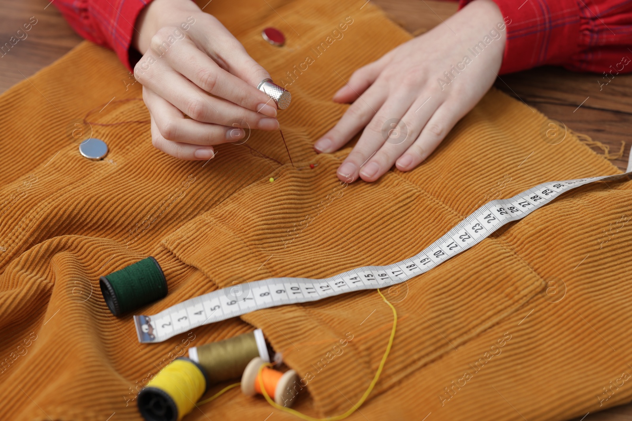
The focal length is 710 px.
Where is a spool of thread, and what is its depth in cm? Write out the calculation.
Position in the image: (230, 355)
Opposite edges: (200, 364), (268, 344)
Apparent size = √((268 − 200)² + (364 − 344)²) = 71 px
Real size ≈ 4.2 cm
Distance = focal length × real size / apparent size = 710 × 4.2 / 71 = 42.0 cm
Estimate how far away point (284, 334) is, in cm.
41.9
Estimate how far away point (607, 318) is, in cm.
44.2
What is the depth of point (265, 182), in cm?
50.8
